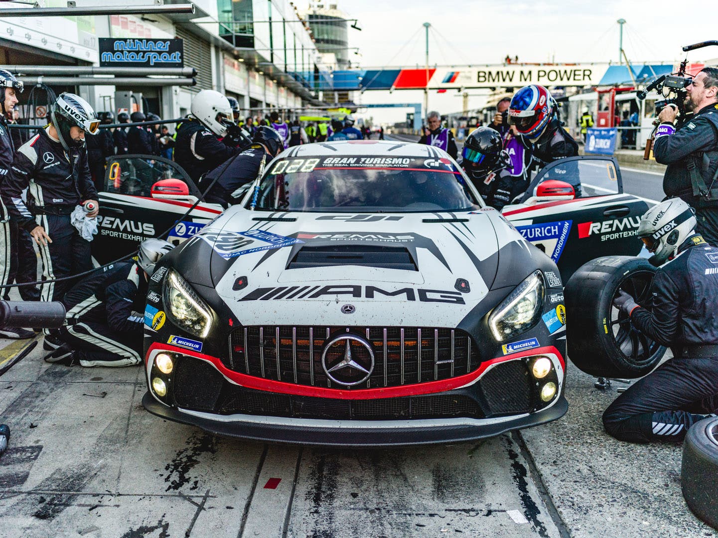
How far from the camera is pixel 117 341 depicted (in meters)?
4.62

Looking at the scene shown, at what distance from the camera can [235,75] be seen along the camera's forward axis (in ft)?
115

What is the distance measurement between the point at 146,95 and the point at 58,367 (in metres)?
19.4

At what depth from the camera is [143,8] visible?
4.11 m

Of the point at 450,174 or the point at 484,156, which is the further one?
the point at 484,156

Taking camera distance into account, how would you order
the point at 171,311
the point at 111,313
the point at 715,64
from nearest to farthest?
the point at 171,311
the point at 111,313
the point at 715,64

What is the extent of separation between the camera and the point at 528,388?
9.80ft

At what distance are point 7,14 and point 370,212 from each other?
2.56m

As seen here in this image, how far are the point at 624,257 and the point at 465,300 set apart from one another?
4.87 feet

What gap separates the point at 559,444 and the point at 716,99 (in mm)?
2592

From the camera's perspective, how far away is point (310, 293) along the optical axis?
116 inches

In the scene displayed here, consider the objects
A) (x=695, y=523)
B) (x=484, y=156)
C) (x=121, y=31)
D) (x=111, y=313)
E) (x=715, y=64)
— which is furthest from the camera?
(x=715, y=64)

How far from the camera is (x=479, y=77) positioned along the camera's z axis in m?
48.9

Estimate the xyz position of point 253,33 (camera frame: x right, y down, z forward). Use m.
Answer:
(-5.01, -11.22, 32.03)

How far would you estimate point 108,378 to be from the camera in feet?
14.6

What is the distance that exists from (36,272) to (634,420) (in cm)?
469

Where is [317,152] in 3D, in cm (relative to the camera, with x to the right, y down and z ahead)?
(-30, -83, 480)

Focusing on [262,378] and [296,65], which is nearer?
[262,378]

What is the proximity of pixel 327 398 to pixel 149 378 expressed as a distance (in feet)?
2.95

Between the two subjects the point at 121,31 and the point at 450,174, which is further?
the point at 121,31

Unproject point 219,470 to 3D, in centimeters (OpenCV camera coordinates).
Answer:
(-65, 94, 315)

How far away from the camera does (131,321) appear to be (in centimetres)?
453

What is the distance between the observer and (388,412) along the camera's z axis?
290 cm
